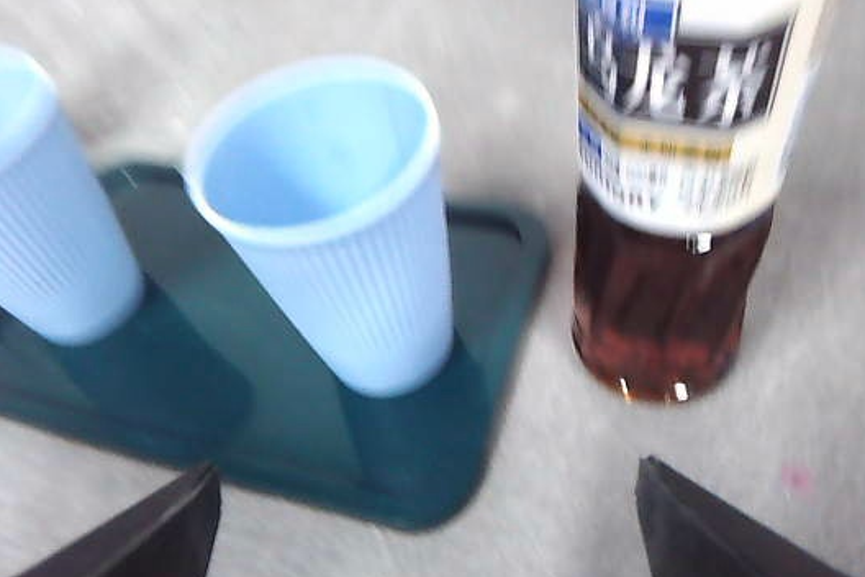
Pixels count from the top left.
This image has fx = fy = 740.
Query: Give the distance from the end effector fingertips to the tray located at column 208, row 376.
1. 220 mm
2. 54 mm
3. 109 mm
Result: 1. 220 mm
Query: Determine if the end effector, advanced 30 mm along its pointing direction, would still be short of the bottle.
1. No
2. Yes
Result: 2. Yes
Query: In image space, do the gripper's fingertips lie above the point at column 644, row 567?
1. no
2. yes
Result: 2. yes
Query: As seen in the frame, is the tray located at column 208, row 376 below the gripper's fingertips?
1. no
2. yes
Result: 1. no
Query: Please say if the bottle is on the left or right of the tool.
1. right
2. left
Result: 1. right
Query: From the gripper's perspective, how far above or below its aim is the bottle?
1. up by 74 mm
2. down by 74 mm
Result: 1. up by 74 mm
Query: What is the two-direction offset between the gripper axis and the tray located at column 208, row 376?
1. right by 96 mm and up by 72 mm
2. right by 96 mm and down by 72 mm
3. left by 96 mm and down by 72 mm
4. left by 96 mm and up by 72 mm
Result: 3. left by 96 mm and down by 72 mm
